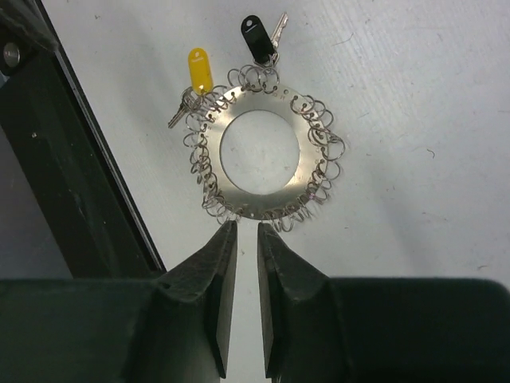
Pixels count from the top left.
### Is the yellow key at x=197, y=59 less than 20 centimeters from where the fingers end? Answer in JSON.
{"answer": false}

